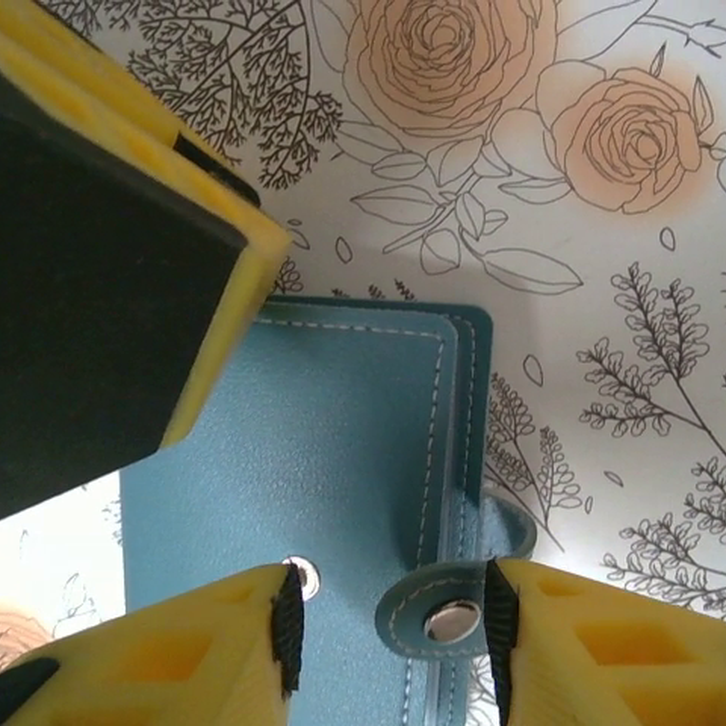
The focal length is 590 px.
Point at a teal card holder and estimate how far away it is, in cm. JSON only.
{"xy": [333, 446], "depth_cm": 11.1}
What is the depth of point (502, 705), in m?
0.08
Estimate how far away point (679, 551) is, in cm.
12.8
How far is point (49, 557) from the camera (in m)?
0.15
